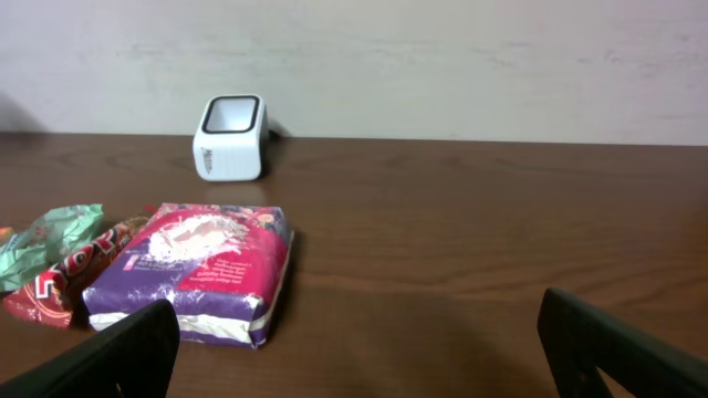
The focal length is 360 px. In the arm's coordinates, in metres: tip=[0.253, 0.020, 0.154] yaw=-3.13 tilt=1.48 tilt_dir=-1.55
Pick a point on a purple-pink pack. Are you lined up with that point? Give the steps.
Purple-pink pack: at (205, 258)
Spot straight below the gripper: below the image
Offset right in the image ≈ -0.114 m
Offset up in the image ≈ 0.146 m
Image right, in the arm's axes = (cos(yaw), sin(yaw)) = (cos(-3.13), sin(-3.13)) = (-1.000, -0.012)
Image up, in the arm's axes = (-sin(yaw), cos(yaw)) = (0.012, -1.000)
Move = offset right × image right + offset up × image up = -0.114 × (-1.000, -0.012) + 0.146 × (0.012, -1.000) = (0.116, -0.145) m
New position = tip + move = (0.253, 0.020) + (0.116, -0.145) = (0.369, -0.125) m
Length of the move = √(0.116² + (-0.145)²) = 0.186 m
Lined up (within 0.02 m)? 0.186 ≥ 0.02, so no
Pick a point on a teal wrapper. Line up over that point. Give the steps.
Teal wrapper: at (62, 231)
Spot straight below the gripper: below the image
Offset right in the image ≈ -0.288 m
Offset up in the image ≈ 0.218 m
Image right, in the arm's axes = (cos(yaw), sin(yaw)) = (cos(-3.13), sin(-3.13)) = (-1.000, -0.012)
Image up, in the arm's axes = (-sin(yaw), cos(yaw)) = (0.012, -1.000)
Move = offset right × image right + offset up × image up = -0.288 × (-1.000, -0.012) + 0.218 × (0.012, -1.000) = (0.291, -0.215) m
New position = tip + move = (0.253, 0.020) + (0.291, -0.215) = (0.544, -0.195) m
Length of the move = √(0.291² + (-0.215)²) = 0.362 m
Lined up already (within 0.02 m)? 0.362 ≥ 0.02, so no
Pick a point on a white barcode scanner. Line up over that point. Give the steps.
White barcode scanner: at (232, 132)
Spot straight below the gripper: below the image
Offset right in the image ≈ -0.163 m
Offset up in the image ≈ 0.391 m
Image right, in the arm's axes = (cos(yaw), sin(yaw)) = (cos(-3.13), sin(-3.13)) = (-1.000, -0.012)
Image up, in the arm's axes = (-sin(yaw), cos(yaw)) = (0.012, -1.000)
Move = offset right × image right + offset up × image up = -0.163 × (-1.000, -0.012) + 0.391 × (0.012, -1.000) = (0.168, -0.389) m
New position = tip + move = (0.253, 0.020) + (0.168, -0.389) = (0.421, -0.369) m
Length of the move = √(0.168² + (-0.389)²) = 0.424 m
Lined up already (within 0.02 m)? 0.424 ≥ 0.02, so no
